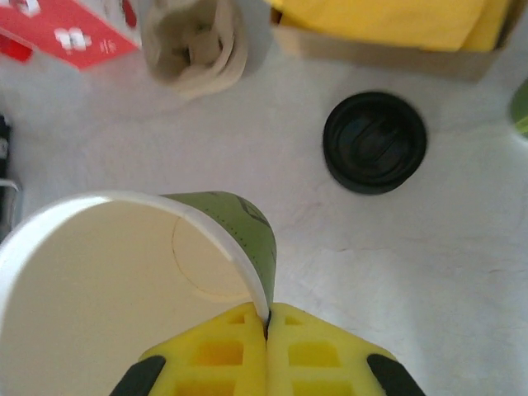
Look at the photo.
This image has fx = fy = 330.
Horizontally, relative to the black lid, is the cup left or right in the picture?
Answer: left
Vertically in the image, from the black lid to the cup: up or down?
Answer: down
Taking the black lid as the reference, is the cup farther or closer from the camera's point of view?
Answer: closer
